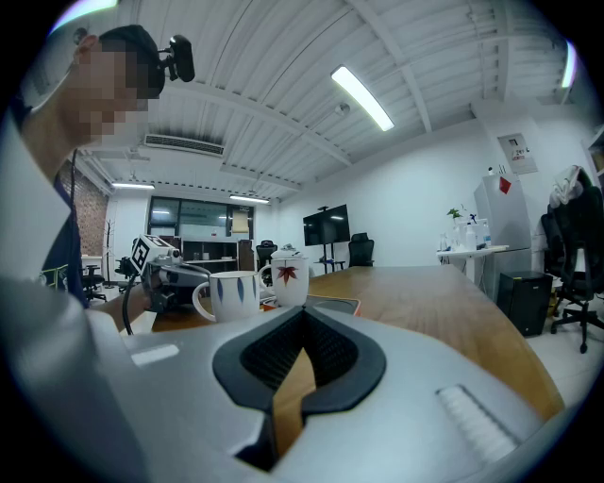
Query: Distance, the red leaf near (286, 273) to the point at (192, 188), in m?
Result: 5.12 m
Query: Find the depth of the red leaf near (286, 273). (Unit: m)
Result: 0.25 m
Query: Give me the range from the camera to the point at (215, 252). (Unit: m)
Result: 1.95 m
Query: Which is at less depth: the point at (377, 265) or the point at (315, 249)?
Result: the point at (377, 265)
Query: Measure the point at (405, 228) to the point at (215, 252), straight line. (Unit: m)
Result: 3.11 m
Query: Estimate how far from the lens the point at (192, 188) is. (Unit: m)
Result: 3.66 m
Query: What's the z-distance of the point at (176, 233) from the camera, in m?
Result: 3.56 m
